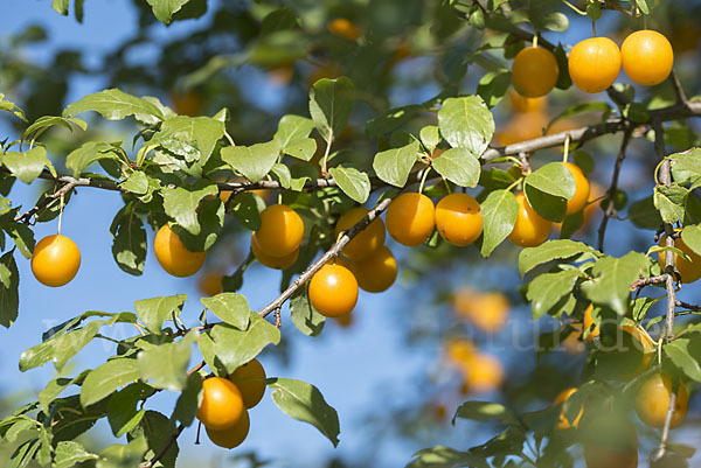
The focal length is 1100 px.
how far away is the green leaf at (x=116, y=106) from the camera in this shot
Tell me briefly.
Around 54.5cm.

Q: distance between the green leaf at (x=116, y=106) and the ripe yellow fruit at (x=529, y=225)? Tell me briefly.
roughly 21.3cm

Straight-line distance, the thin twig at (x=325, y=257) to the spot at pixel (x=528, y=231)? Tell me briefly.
Somewhere around 10.2cm.

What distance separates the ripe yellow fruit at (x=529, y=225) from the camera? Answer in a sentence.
It's 54.0cm away.

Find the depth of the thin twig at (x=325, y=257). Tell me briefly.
52.4cm or so.

